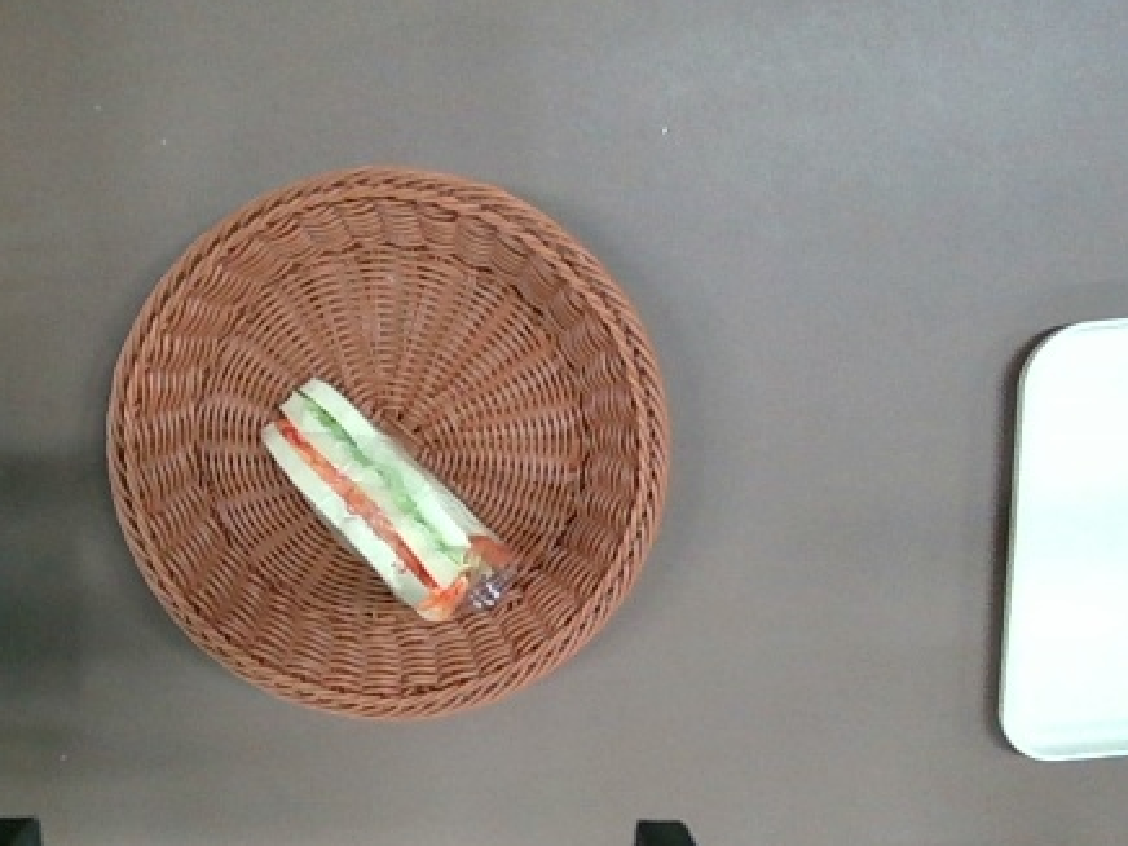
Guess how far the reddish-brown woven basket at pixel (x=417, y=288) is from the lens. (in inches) 21.3 inches.
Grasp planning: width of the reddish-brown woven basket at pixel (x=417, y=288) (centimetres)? 28.9 centimetres.
